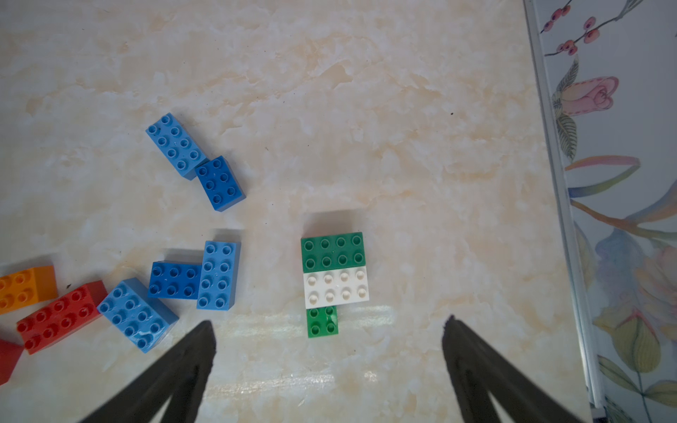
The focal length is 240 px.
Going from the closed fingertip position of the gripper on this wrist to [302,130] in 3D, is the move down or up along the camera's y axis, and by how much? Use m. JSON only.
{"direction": "up", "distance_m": 0.138}

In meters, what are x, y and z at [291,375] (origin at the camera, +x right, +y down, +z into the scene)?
(-0.044, 0.174, 0.257)

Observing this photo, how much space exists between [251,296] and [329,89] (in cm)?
25.5

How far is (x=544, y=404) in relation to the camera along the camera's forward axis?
0.188 feet

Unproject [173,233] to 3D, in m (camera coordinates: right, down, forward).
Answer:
(-0.177, 0.030, 0.266)

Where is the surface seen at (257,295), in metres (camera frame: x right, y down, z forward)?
(-0.083, 0.095, 0.265)

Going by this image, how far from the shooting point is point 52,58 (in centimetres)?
27.9

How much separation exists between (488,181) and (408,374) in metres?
0.247

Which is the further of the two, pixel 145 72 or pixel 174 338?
pixel 145 72

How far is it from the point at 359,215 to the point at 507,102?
0.263 meters

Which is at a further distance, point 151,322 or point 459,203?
point 459,203

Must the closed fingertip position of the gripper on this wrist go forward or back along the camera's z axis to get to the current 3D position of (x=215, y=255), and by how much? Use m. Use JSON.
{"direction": "forward", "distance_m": 0.153}

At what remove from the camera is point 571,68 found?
1.213ft

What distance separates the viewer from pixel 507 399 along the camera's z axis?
0.065 m

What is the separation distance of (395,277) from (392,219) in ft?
0.213

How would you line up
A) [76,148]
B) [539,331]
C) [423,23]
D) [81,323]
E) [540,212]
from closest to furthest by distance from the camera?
[81,323], [76,148], [539,331], [540,212], [423,23]

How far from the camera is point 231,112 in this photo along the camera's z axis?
292 millimetres

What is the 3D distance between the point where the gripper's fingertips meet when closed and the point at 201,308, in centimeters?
20.2

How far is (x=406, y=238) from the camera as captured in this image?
11.49 inches

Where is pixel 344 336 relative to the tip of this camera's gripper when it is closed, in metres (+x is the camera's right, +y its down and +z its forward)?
(0.014, 0.088, 0.173)

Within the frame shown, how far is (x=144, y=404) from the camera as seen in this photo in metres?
0.061

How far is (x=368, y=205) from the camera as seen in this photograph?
0.293 meters

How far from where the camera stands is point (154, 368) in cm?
6.9

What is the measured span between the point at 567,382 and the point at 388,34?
0.475 metres

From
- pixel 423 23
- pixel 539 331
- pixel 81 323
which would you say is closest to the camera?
pixel 81 323

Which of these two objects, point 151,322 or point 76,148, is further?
point 76,148

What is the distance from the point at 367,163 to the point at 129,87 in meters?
0.301
